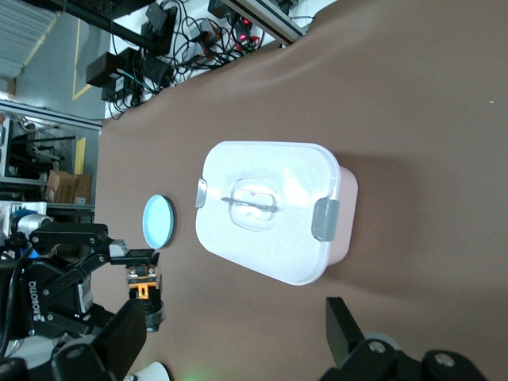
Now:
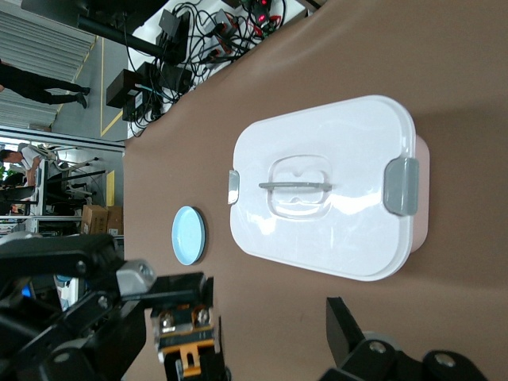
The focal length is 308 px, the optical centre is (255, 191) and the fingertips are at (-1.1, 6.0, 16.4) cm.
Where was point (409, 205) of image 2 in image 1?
[328, 234]
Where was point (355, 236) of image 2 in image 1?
[289, 251]
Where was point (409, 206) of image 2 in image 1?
[328, 235]
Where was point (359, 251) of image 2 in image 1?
[291, 262]
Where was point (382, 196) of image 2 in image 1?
[311, 224]
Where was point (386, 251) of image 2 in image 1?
[308, 265]
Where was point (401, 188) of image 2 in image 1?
[324, 221]
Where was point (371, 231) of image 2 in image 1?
[300, 249]
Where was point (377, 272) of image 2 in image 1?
[301, 280]
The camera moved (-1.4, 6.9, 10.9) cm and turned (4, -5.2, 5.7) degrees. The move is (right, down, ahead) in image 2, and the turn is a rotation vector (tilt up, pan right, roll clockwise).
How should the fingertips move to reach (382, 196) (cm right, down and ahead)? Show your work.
Match in image 1: (311, 224)
Lens distortion: small
Without the rotation = (311, 224) rotated by (-4, 5.2, -5.7) degrees = (345, 240)
Shift in y = 240 - 196 = 44 px
Pixels from centre = 240 - 191 = 49 px
Depth = (focal length * move down - pixels from centre * move ahead) / shift = (308 * 6.9 - 49 * 10.9) / 44 = (2125.2 - 534.1) / 44 = 1591.1 / 44 = 36.2 cm
Right of the camera = (x - centre x) * depth / focal length = (382 - 255) * 36.2 / 308 = 14.9 cm
Down from the camera = (y - centre y) * depth / focal length = (196 - 191) * 36.2 / 308 = 0.6 cm
Offset = (right, down, depth) - fingertips = (14.9, 0.6, 36.2) - (-1.1, 6.0, 16.4) = (16.0, -5.4, 19.8) cm
Between the fingers? no
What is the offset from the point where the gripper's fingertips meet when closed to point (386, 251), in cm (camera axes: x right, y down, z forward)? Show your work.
Match in image 1: (308, 265)
Lens distortion: small
Without the rotation = (308, 265) rotated by (-4, 5.2, -5.7) degrees = (347, 283)
Shift in x = 347 - 386 = -39 px
Pixels from centre = 347 - 255 = 92 px
Depth = (focal length * move right - pixels from centre * move ahead) / shift = (308 * (-1.4) - 92 * 10.9) / (-39) = (-431.2 - 1002.8) / (-39) = -1434 / (-39) = 36.8 cm
Right of the camera = (x - centre x) * depth / focal length = (386 - 255) * 36.8 / 308 = 15.7 cm
Down from the camera = (y - centre y) * depth / focal length = (251 - 191) * 36.8 / 308 = 7.2 cm
Offset = (right, down, depth) - fingertips = (15.7, 7.2, 36.8) - (-1.1, 6.0, 16.4) = (16.8, 1.2, 20.4) cm
Between the fingers? no
